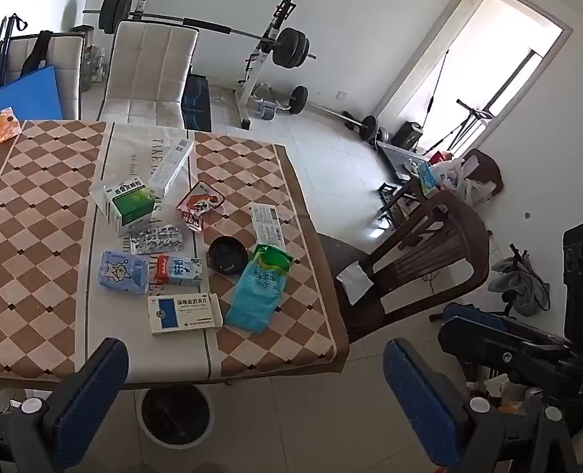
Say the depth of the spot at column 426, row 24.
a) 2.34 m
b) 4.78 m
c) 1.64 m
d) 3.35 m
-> a)
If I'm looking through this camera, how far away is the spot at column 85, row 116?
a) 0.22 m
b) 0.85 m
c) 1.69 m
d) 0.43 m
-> c)
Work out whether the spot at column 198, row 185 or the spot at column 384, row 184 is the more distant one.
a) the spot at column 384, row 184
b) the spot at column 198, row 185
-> a)
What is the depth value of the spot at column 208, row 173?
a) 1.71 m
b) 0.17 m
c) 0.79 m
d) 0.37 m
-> c)
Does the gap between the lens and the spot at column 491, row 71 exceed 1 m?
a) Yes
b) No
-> a)
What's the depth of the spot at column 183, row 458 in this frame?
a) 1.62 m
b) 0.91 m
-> b)
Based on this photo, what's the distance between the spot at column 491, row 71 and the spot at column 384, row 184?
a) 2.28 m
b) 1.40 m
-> a)
